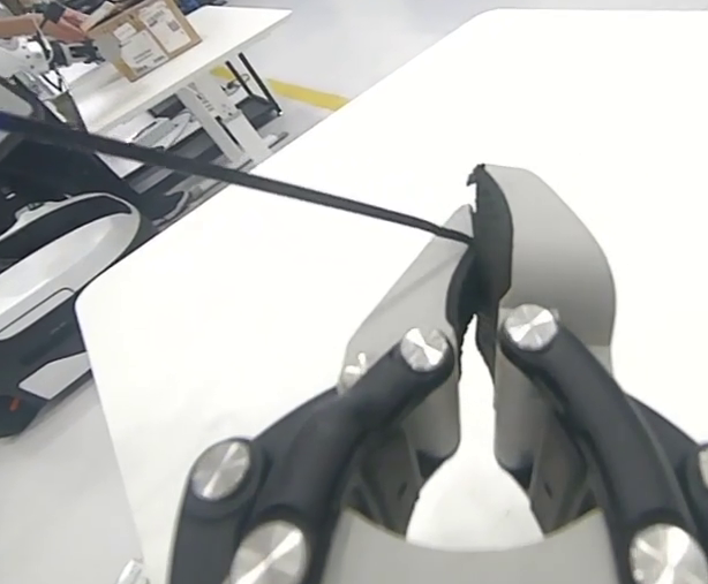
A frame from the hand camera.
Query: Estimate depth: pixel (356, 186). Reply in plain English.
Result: Its depth is about 469 mm.
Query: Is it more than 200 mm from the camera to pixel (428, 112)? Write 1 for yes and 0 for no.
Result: 1
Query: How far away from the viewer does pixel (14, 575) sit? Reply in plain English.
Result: Approximately 1479 mm.
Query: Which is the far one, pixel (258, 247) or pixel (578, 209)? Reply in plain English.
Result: The more distant is pixel (258, 247).
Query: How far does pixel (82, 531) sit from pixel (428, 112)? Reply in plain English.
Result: Roughly 1326 mm.
